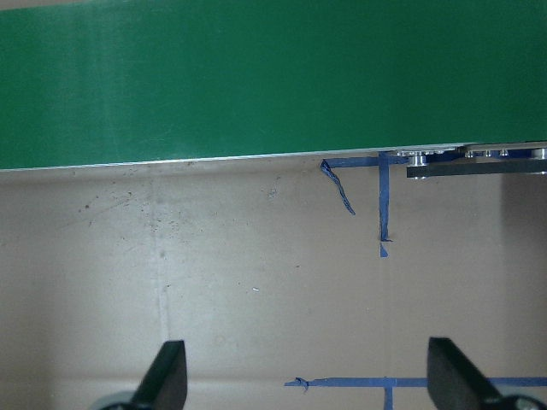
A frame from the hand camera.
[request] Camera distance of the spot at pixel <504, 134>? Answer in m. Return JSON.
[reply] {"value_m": 0.33}
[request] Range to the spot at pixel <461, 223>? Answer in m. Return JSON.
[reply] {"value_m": 0.41}
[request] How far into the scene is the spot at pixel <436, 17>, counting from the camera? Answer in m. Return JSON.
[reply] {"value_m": 0.33}
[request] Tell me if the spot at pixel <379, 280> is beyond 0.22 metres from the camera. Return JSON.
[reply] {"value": true}
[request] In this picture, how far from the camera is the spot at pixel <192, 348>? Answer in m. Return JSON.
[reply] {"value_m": 0.45}
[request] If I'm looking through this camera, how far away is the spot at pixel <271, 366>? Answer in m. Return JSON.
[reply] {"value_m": 0.45}
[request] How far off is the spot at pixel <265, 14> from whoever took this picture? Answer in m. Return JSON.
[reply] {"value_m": 0.35}
